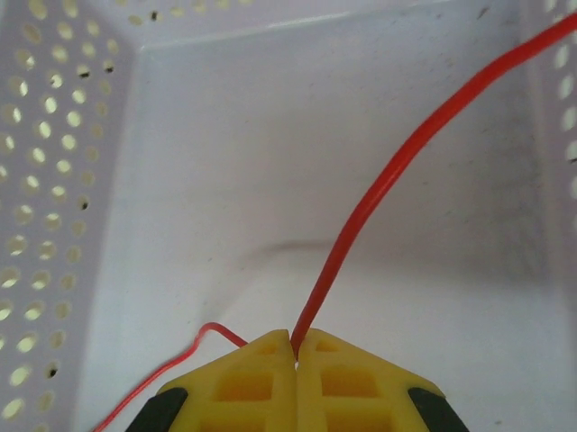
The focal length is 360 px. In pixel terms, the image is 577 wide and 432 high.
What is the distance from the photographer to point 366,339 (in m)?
0.162

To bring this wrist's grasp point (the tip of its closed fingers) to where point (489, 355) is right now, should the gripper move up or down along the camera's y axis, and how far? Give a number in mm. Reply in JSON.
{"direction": "down", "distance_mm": 23}

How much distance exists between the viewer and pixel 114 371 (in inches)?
7.47

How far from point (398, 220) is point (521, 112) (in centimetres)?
7.7

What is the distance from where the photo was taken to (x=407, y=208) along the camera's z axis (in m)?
0.170

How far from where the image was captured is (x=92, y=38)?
8.14 inches

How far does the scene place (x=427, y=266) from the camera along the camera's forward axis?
0.162 meters

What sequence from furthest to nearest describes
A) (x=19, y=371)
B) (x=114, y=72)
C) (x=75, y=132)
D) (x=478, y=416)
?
(x=114, y=72) → (x=75, y=132) → (x=19, y=371) → (x=478, y=416)

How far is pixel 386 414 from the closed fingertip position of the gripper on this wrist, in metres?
0.038

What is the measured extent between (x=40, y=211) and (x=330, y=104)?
159mm

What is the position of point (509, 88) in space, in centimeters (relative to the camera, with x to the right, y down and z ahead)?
(10.7, -6.4, 17.0)

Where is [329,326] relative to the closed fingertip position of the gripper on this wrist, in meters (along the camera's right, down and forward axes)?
(0.017, 0.016, 0.074)

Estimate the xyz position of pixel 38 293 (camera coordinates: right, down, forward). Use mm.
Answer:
(-123, 36, 173)

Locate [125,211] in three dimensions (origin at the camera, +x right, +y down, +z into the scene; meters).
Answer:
(-0.097, -0.005, 0.212)

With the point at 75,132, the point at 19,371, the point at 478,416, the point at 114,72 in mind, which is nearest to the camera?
the point at 478,416

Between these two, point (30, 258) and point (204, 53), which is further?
point (204, 53)

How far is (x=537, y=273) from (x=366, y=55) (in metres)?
0.137

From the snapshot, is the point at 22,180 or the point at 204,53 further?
the point at 204,53

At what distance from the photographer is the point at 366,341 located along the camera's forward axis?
0.530 ft

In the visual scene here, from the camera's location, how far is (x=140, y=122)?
225 millimetres

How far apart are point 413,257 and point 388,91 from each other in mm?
88

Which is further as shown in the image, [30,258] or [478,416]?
[30,258]

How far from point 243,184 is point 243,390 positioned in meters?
0.135

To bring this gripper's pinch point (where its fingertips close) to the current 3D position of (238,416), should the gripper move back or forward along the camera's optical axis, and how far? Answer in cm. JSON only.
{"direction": "back", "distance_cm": 3.5}

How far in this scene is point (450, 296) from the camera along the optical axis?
0.157m

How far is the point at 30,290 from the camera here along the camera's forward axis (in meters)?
0.170

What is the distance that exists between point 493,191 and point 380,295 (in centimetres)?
7.1
